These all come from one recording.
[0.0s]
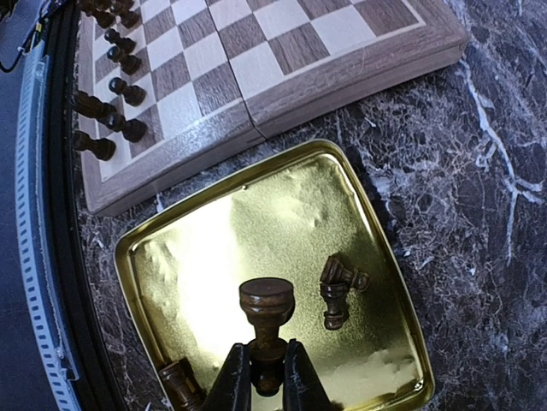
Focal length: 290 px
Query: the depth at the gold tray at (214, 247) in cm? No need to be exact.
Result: Depth: 19 cm.
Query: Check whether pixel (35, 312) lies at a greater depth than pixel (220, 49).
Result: Yes.
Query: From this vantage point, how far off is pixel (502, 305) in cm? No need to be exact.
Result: Estimated at 13 cm.
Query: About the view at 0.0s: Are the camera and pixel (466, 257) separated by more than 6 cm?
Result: Yes.
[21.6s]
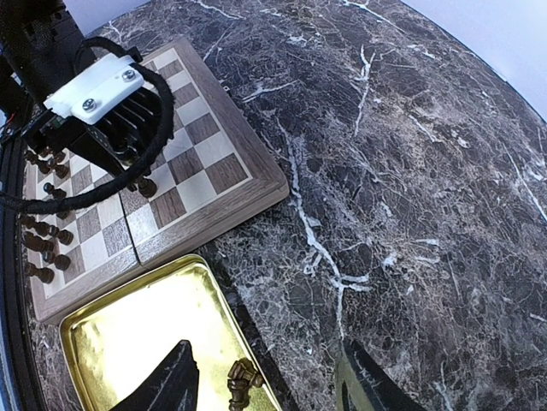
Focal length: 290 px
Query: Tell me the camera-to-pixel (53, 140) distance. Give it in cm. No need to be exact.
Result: Approximately 15 cm.
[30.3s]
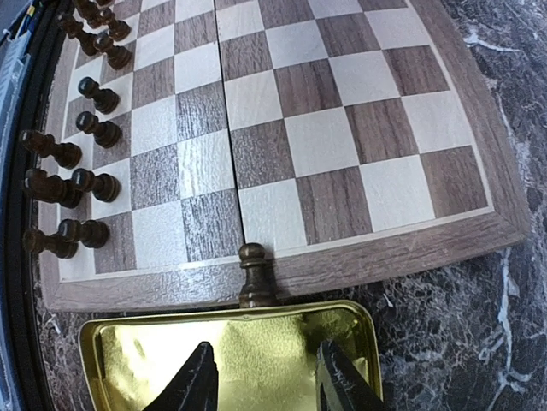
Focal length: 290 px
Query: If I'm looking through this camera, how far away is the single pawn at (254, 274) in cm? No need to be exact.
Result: Maybe 12 cm.
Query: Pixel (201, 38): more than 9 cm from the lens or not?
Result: Yes.
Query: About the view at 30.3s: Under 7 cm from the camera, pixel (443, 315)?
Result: No.
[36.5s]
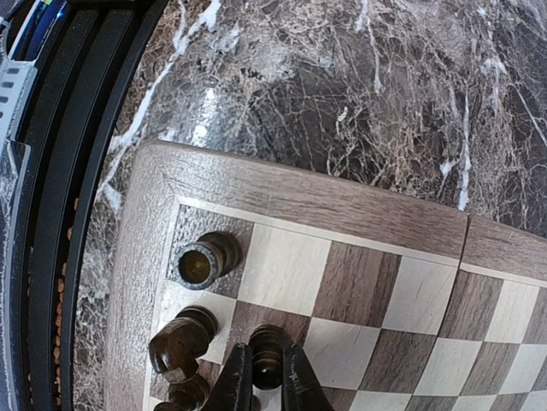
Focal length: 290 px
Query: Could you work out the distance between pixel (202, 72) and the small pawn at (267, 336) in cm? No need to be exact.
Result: Around 12 cm, point to point.
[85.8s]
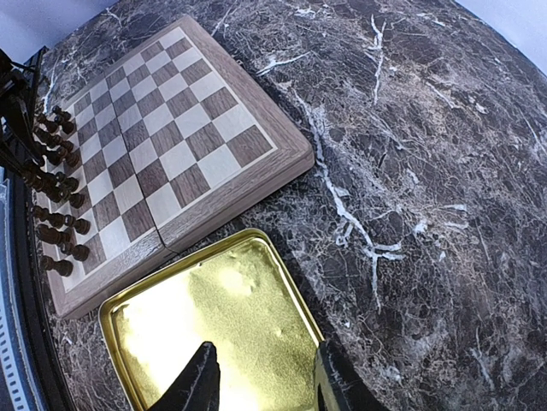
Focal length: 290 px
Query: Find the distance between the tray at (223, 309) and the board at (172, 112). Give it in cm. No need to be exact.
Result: Around 19 cm.
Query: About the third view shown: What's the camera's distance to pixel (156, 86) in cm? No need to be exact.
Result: Roughly 16 cm from the viewpoint.
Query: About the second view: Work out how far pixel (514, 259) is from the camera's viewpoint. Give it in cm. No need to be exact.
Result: Approximately 21 cm.
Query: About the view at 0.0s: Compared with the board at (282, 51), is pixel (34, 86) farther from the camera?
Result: Yes.
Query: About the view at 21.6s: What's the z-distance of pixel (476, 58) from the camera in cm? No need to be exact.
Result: About 32 cm from the camera.
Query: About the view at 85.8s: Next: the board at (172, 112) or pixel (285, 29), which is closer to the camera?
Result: The closer one is the board at (172, 112).
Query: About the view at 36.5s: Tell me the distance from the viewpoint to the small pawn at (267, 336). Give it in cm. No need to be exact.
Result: About 9 cm.
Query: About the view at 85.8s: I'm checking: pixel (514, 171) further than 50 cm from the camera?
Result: No.
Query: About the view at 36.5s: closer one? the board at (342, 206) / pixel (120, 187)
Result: The board at (342, 206) is closer to the camera.
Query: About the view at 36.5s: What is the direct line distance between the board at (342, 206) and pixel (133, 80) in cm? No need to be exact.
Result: Roughly 12 cm.
